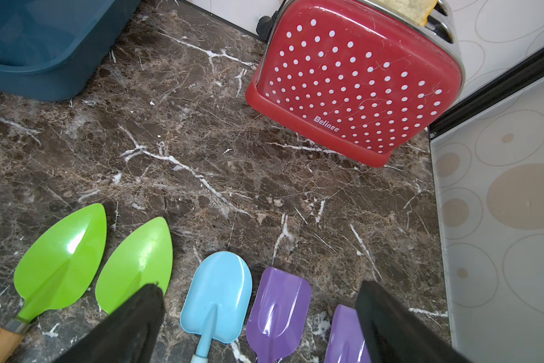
Query: Straight-line distance, gripper fingertips to the purple shovel seen at column 278, row 302?
1) 83.2 cm 2) 173.0 cm 3) 19.3 cm 4) 40.0 cm
Result: 3) 19.3 cm
Query: Please report the left/right offset of the red polka-dot toaster seen at column 352, row 86 from the gripper.
1) left 11.9 cm 2) right 11.9 cm
Result: 2) right 11.9 cm
Query: How far is the teal storage box seen at column 23, row 77 from the fingertips, broken down into sideways, up-down and forward-back?
1) right 26.6 cm, up 6.9 cm, forward 18.9 cm 2) left 26.6 cm, down 6.9 cm, forward 18.9 cm 3) right 26.6 cm, down 6.9 cm, forward 18.9 cm 4) left 26.6 cm, up 6.9 cm, forward 18.9 cm
Result: 4) left 26.6 cm, up 6.9 cm, forward 18.9 cm
Query: Work out how far left or right the light blue shovel seen at column 220, row 288 is from the claw.
1) right 5.0 cm 2) left 5.0 cm
Result: 2) left 5.0 cm
